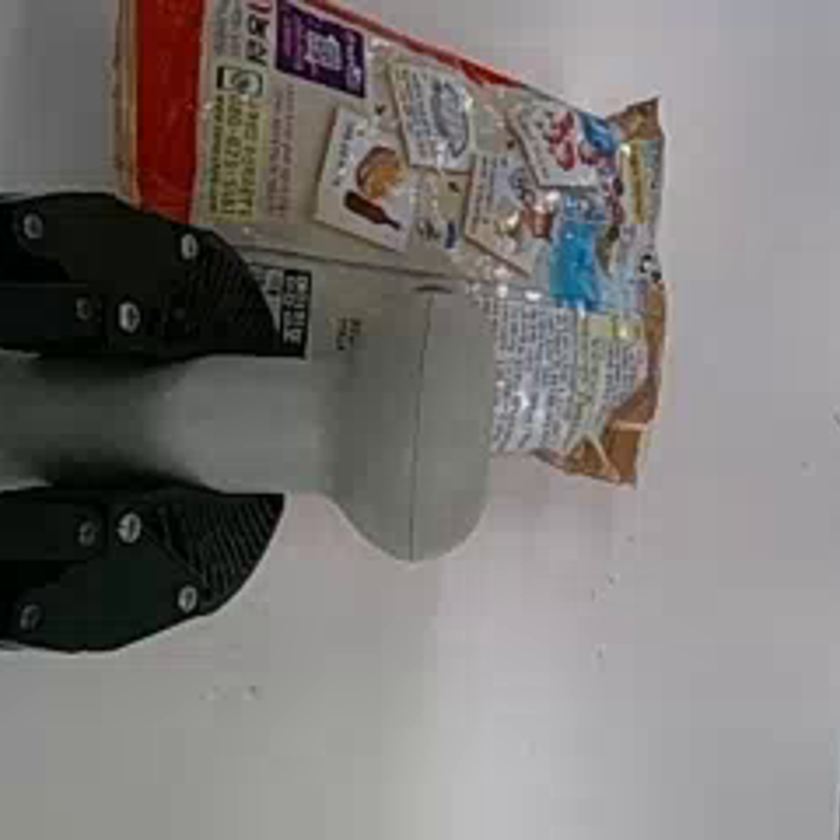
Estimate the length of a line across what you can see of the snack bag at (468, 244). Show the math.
True size ~ 20.6 cm
Endpoints: (119, 137), (664, 304)
Size in pixels = sqrt((664 - 119)**2 + (304 - 137)**2) = 570 px
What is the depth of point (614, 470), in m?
0.327
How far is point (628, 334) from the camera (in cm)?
30.4
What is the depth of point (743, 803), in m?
0.420
